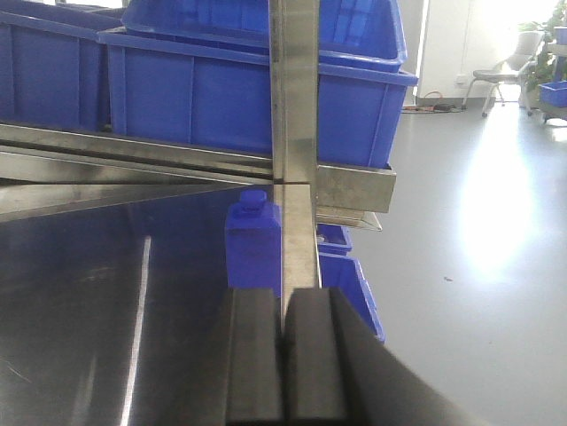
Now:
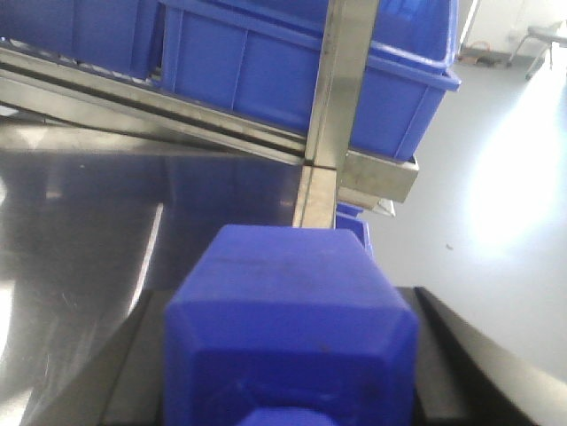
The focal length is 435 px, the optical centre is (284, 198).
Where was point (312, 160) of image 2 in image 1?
[282, 178]
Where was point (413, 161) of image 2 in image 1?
[388, 168]
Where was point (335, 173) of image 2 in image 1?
[308, 186]
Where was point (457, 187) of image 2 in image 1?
[442, 222]
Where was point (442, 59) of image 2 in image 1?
[395, 58]
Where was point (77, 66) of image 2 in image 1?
[19, 123]
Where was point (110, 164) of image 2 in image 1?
[58, 211]
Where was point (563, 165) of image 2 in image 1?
[540, 186]
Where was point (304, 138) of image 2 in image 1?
[269, 159]
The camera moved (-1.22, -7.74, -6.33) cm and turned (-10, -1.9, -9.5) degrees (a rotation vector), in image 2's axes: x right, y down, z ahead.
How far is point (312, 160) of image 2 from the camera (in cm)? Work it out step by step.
Same point in image 1: (282, 178)
Lens distortion: small
Corrected for the turn = (282, 178) rotated by (10, 1.9, 9.5) degrees = (306, 102)
Disparity in y = 102 − 160 = -58 px
Pixels from centre = 102 − 198 = -96 px
Depth = (focal length × move down − pixels from centre × move ahead) / disparity = (435 × (-7.74) − (-96) × (-6.33)) / (-58) = (-3366.9 − 607.68) / (-58) = -3974.58 / (-58) = 68.5 cm
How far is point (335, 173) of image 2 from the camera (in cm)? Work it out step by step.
Same point in image 1: (308, 186)
Lens distortion: small
Corrected for the turn = (308, 186) rotated by (10, 1.9, 9.5) degrees = (331, 115)
Disparity in y = 115 − 173 = -58 px
Pixels from centre = 115 − 198 = -83 px
Depth = (focal length × move down − pixels from centre × move ahead) / disparity = (435 × (-7.74) − (-83) × (-6.33)) / (-58) = (-3366.9 − 525.39) / (-58) = -3892.29 / (-58) = 67.1 cm
